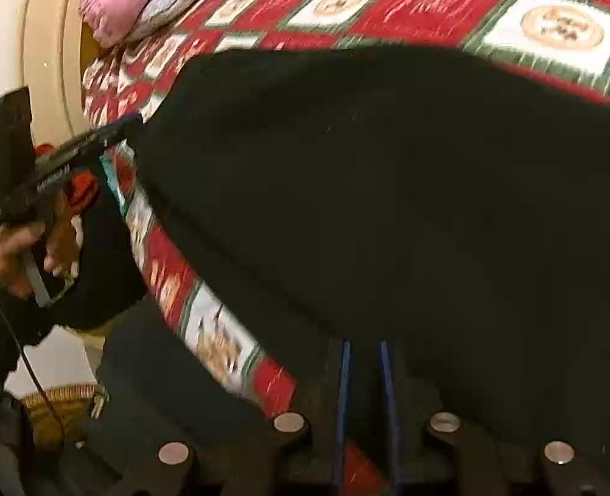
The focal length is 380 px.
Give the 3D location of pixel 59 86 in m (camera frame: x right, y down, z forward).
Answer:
(-0.647, -0.406, 0.743)

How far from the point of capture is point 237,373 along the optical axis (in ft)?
0.706

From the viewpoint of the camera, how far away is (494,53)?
0.170m

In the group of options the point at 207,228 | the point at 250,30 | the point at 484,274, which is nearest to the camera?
the point at 484,274

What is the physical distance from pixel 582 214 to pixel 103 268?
76.6 cm

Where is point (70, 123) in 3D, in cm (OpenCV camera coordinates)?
(-63.5, -32.3, 81.0)

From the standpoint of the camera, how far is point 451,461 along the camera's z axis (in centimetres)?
6.7

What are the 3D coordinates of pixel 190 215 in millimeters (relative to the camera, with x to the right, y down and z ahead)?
(-78, -22, 244)

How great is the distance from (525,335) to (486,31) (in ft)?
0.591

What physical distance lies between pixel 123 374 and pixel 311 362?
19.9 cm

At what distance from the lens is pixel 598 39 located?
0.140m

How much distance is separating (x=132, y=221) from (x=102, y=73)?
1.762ft

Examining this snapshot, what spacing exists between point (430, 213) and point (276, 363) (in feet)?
0.355

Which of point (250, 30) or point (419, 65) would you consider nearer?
point (419, 65)

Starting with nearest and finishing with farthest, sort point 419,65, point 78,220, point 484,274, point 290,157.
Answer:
point 484,274 < point 419,65 < point 290,157 < point 78,220

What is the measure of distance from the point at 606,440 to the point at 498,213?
0.310 ft

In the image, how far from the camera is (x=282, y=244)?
18.7cm

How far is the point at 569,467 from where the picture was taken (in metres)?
0.054

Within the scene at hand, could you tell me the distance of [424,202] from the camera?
0.487 feet

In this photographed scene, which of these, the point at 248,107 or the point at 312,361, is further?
the point at 248,107

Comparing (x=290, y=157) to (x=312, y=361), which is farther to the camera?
(x=290, y=157)

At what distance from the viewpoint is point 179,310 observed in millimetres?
269

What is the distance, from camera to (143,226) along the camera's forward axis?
0.338 metres
